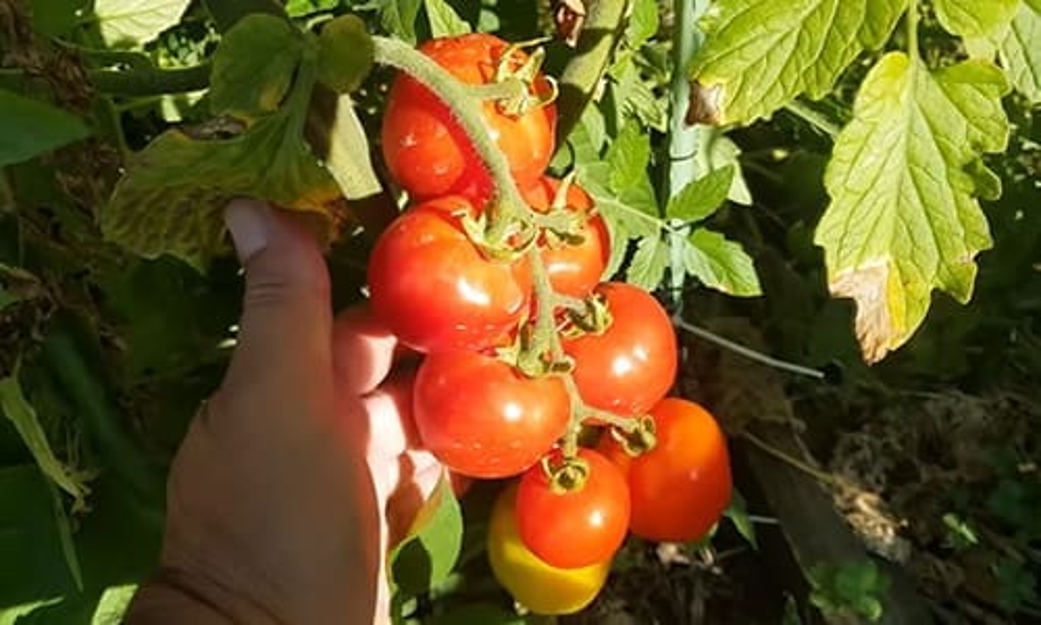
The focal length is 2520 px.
The width across the ripe red tomato at x=442, y=138 works out to 4.9 cm.
The camera is separated from the green leaf at x=910, y=192 by 67.9 cm.
The longest measurement of the green leaf at x=910, y=192 is around 8.1 cm.
Out of the yellow tomato at x=536, y=571 and the ripe red tomato at x=442, y=138, the one further from the camera is the yellow tomato.
Lengthwise, the tomato cluster comes in at around 16.2 cm.
